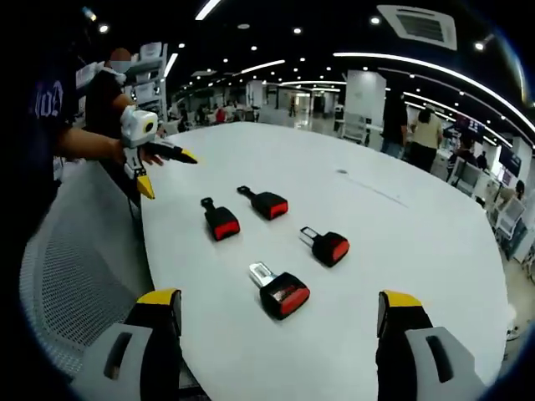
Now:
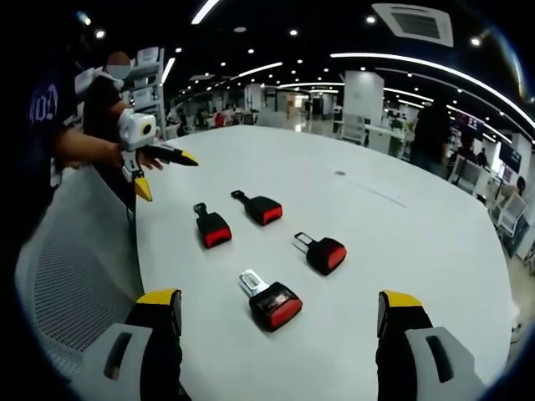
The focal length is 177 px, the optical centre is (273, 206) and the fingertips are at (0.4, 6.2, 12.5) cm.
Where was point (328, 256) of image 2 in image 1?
[333, 249]
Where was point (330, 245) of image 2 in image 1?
[334, 239]
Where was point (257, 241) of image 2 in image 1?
[264, 234]
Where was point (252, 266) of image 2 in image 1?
[260, 258]
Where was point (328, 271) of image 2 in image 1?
[333, 263]
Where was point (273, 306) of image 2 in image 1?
[283, 294]
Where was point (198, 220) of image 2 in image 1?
[206, 214]
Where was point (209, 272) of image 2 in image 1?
[218, 264]
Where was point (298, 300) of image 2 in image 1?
[306, 289]
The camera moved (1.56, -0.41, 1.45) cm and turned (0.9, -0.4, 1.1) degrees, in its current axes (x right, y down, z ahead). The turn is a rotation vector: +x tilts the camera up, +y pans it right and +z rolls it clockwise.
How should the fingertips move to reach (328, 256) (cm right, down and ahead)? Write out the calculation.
In image 1: (333, 249)
Lens distortion: small
Corrected for the turn = (333, 249) rotated by (-0.9, 0.4, -1.1) degrees = (335, 251)
Disparity in x = 335 - 328 = 7 px, too small to triangulate
Depth by eye ≈ 23.6 cm
Right of the camera ≈ 7.8 cm
Down from the camera ≈ 7.0 cm
Offset = (right, down, depth) - fingertips = (7.8, 7.0, 23.6) - (0.4, 6.2, 12.5) = (7.4, 0.8, 11.1) cm
Between the fingers? no
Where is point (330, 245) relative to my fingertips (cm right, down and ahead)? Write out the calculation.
In image 1: (334, 239)
Lens distortion: small
Corrected for the turn = (334, 239) rotated by (-0.9, 0.4, -1.1) degrees = (336, 241)
Disparity in x = 336 - 330 = 6 px, too small to triangulate
Depth by eye ≈ 25.2 cm
Right of the camera ≈ 8.5 cm
Down from the camera ≈ 5.8 cm
Offset = (right, down, depth) - fingertips = (8.5, 5.8, 25.2) - (0.4, 6.2, 12.5) = (8.1, -0.4, 12.7) cm
Between the fingers? no
